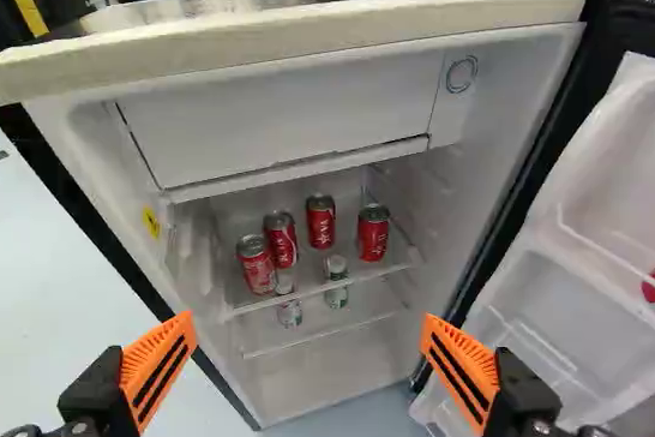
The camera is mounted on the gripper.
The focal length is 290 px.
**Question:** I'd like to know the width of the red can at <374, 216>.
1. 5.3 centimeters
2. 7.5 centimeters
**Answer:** 1

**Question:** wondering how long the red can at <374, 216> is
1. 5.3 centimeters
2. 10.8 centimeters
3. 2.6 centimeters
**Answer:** 2

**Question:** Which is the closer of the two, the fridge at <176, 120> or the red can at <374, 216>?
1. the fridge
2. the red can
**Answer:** 1

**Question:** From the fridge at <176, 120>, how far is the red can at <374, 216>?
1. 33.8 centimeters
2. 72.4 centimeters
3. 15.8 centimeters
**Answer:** 1

